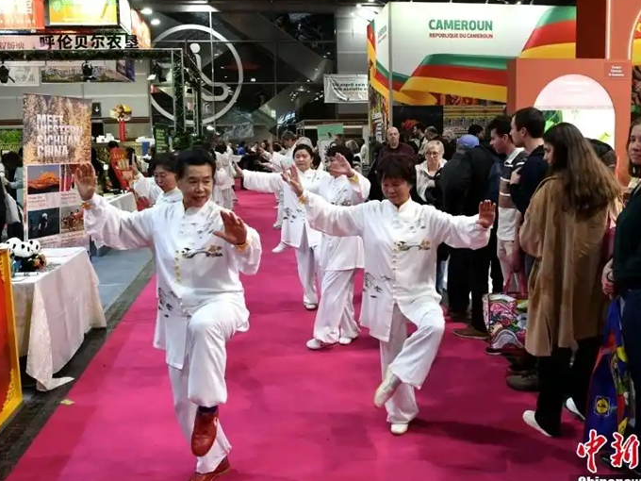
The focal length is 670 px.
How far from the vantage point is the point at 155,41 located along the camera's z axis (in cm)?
2180

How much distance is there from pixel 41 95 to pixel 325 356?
9.01 ft

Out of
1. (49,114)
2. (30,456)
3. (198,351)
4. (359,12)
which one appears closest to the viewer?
(198,351)

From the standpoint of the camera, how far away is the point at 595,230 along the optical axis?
10.1 feet

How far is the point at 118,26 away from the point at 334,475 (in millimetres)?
10052

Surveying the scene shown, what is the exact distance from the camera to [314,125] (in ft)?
70.9

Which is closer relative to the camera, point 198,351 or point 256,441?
point 198,351

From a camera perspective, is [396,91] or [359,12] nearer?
[396,91]

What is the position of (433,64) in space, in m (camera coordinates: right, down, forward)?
(2.07, -3.22, 12.30)

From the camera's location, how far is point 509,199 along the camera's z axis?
4.24 meters

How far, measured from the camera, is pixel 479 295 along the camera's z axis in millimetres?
5353

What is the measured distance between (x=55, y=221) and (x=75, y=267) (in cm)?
37

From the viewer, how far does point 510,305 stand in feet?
12.6

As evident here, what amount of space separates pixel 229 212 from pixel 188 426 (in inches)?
39.5

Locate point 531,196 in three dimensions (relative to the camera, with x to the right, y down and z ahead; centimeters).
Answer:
(114, -24, 360)

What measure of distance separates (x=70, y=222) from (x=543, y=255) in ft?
11.9

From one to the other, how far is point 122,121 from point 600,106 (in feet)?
43.8

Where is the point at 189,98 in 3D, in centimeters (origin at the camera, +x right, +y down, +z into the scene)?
(-236, -255, 1216)

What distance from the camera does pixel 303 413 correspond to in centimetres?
385

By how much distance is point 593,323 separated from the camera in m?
3.11

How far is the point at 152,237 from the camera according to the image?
3148 millimetres

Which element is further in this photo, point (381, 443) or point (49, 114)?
point (49, 114)

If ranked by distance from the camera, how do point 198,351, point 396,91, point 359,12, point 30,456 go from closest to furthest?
point 198,351
point 30,456
point 396,91
point 359,12
